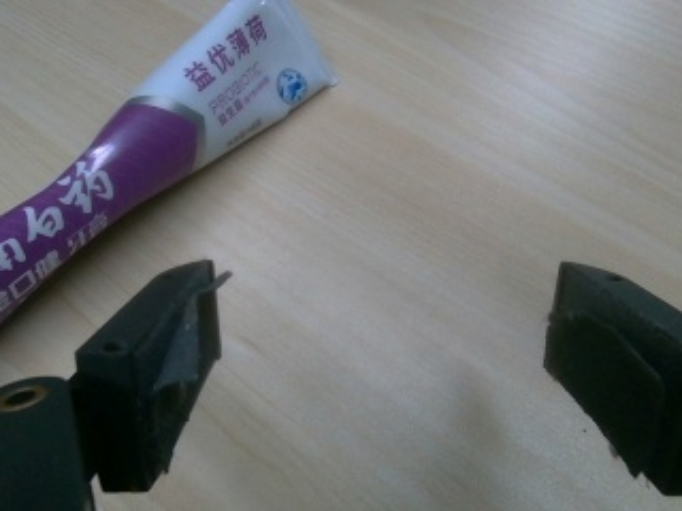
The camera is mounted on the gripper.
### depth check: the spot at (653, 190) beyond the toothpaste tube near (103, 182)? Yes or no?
yes

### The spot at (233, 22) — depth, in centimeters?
14.8cm

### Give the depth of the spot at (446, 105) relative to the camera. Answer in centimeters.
18.2cm

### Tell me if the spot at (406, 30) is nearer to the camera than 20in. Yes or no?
yes

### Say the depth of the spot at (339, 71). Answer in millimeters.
189mm

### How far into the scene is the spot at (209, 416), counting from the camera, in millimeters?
124mm

